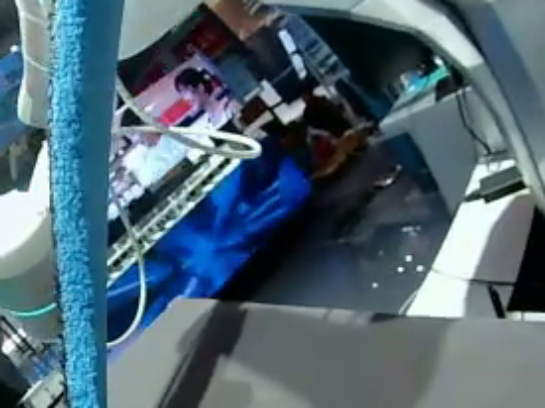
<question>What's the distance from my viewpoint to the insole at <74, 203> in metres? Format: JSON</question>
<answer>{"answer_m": 0.05}</answer>
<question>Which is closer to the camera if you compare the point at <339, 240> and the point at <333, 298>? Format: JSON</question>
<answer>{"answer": "point at <333, 298>"}</answer>
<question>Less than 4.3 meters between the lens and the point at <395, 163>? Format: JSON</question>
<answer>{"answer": true}</answer>
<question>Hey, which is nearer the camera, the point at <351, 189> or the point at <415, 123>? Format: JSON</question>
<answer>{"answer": "point at <415, 123>"}</answer>
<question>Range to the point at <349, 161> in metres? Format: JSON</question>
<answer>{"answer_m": 3.64}</answer>
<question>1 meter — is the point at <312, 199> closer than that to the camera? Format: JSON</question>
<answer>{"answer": false}</answer>
